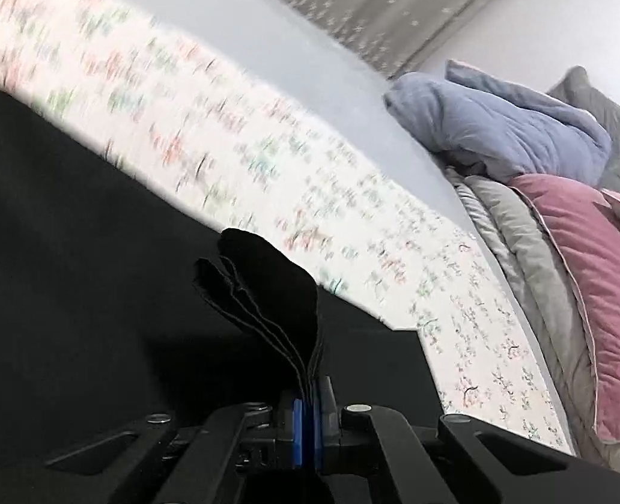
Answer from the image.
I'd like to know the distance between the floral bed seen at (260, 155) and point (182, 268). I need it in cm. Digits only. 21.0
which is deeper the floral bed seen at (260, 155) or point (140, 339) floral bed seen at (260, 155)
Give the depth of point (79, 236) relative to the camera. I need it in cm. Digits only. 16.5
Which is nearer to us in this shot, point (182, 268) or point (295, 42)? point (182, 268)
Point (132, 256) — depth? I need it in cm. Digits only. 17.4
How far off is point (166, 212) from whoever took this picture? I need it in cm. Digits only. 20.7
